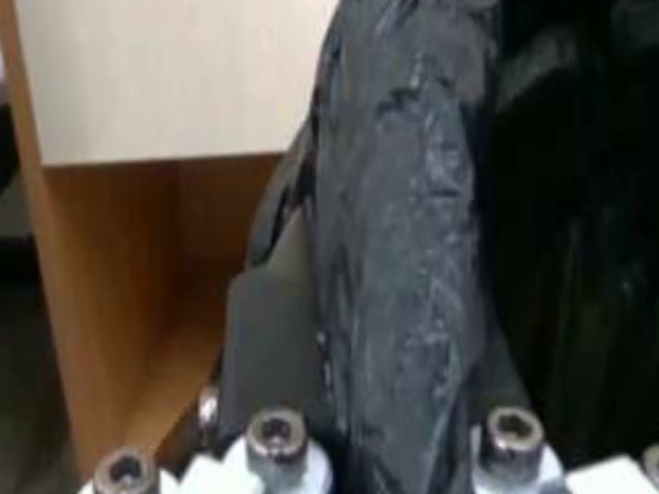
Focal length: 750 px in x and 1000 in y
**How far does the folded black bag liner near (399, 327) lie from the point of view of this shot?
1: 6.5 in
2: 3.8 in**
2: 3.8 in

**Which is further off, the surface at (393, 397) or the surface at (114, 422)?
1: the surface at (114, 422)
2: the surface at (393, 397)**
1: the surface at (114, 422)

**Between the surface at (393, 397) and the folded black bag liner near (399, 327), how far is it?**
0.3 in

**How far does the camera sit from the surface at (499, 447)?
1: 1.0 in
2: 3.7 in
3: 1.9 in
4: 7.1 in**
2: 3.7 in

**How far back from the surface at (368, 468) is the surface at (582, 126) along the optical axis?
1: 3.5 in
2: 1.7 in
3: 7.0 in**
1: 3.5 in

**Please report the distance between the lens and the surface at (116, 316).
1: 84.6 in
2: 159.1 in
3: 45.0 in
4: 23.9 in**
4: 23.9 in

**How far back from the lens is the surface at (74, 199)?
1: 106.1 in
2: 35.8 in
3: 61.7 in
4: 20.8 in**
4: 20.8 in

**How far is the surface at (368, 468) away from the surface at (116, 316)?
1: 43.4 in
2: 87.3 in
3: 21.6 in**
3: 21.6 in

